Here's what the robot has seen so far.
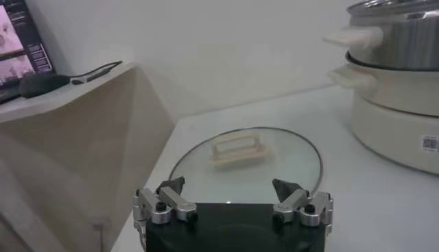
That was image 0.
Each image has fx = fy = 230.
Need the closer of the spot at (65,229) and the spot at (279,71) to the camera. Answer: The spot at (279,71) is closer to the camera.
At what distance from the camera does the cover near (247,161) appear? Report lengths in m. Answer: Depth: 0.429 m.
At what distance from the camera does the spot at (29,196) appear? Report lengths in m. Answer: Maybe 0.938 m.
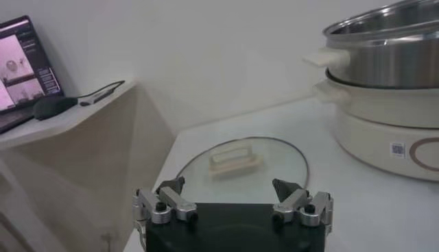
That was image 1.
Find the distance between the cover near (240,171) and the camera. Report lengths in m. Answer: It's roughly 0.467 m from the lens.
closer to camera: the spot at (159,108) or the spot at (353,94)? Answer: I'd say the spot at (353,94).
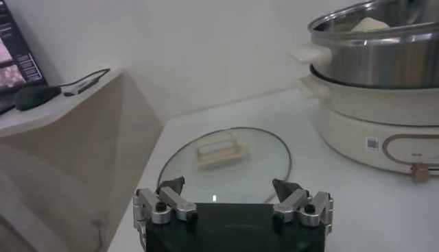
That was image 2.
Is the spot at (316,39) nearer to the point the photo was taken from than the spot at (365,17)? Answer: Yes
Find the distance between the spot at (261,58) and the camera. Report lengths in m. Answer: About 0.672 m.
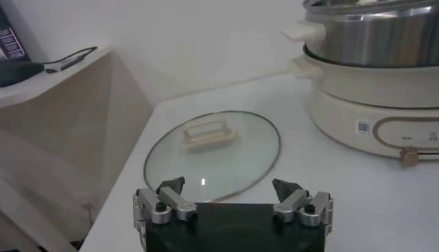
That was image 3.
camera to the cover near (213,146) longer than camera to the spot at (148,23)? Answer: No
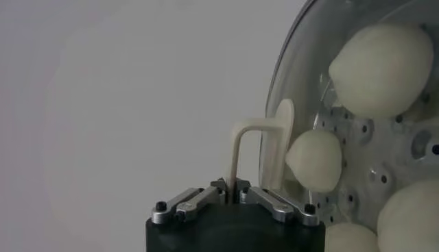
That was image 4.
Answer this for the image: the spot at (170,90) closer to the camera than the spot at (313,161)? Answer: No
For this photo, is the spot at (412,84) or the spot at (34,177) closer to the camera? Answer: The spot at (412,84) is the nearer one.
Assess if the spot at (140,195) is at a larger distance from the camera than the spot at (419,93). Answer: Yes
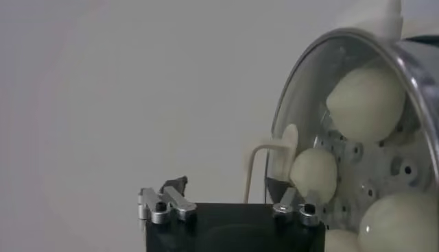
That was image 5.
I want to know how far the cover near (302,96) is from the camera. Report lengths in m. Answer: Its depth is about 0.297 m.
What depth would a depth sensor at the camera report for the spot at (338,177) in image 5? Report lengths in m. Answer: It's about 0.283 m away.
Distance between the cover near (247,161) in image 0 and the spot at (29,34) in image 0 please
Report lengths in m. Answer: roughly 0.689 m
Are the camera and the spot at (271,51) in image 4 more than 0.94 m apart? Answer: No
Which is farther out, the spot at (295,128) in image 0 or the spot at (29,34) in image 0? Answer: The spot at (29,34) in image 0 lies farther out.
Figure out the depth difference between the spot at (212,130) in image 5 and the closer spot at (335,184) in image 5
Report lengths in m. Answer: About 0.239 m further away.
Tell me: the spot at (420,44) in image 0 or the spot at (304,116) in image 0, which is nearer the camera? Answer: Pretty sure it's the spot at (420,44) in image 0.
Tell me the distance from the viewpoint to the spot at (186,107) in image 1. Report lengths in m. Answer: About 0.742 m.
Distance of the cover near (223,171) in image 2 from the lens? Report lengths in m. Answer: About 0.462 m.
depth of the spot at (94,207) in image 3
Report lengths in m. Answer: Looks like 1.045 m.
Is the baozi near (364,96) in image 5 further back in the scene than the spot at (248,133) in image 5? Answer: No
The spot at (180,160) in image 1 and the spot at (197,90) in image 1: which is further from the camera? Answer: The spot at (197,90) in image 1, by depth.
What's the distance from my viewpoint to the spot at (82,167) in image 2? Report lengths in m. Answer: Roughly 0.885 m from the viewpoint.
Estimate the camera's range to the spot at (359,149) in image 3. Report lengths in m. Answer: Maybe 0.357 m.
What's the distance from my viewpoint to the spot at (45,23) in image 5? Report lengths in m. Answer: 0.456 m from the camera.
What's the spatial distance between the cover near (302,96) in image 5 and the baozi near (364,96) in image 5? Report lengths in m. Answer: Just about 0.087 m.
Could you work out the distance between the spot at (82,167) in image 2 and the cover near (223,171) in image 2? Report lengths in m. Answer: It comes to 0.697 m.
